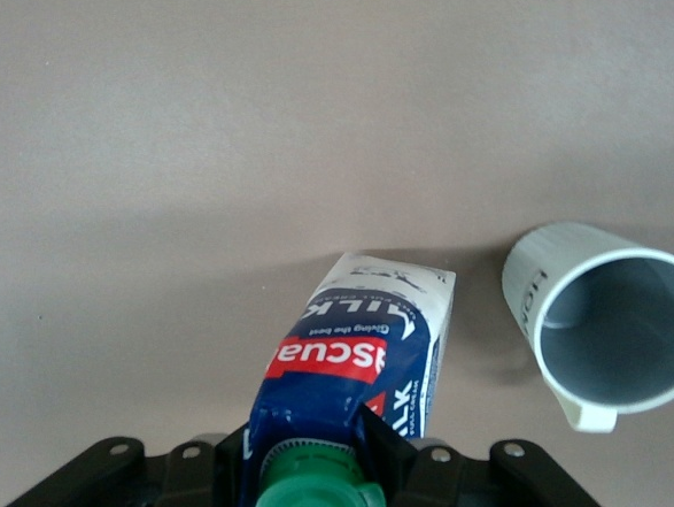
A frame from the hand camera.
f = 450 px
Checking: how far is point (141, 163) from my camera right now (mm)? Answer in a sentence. The z-distance from the camera to point (141, 163) is 326 millimetres.
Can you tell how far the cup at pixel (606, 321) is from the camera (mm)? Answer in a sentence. From the viewpoint of this photo, the cup at pixel (606, 321) is 274 millimetres away.
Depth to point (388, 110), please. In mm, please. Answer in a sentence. Point (388, 110) is at a depth of 290 millimetres.
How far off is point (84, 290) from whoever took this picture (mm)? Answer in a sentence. In this image, the depth of point (84, 290) is roughly 358 millimetres.
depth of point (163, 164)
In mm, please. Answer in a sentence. The distance from the camera to point (163, 164) is 323 millimetres.
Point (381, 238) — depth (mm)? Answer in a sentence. The z-distance from the camera to point (381, 238) is 309 millimetres.
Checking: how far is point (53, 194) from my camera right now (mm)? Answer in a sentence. In this image, the depth of point (53, 194) is roughly 343 millimetres.
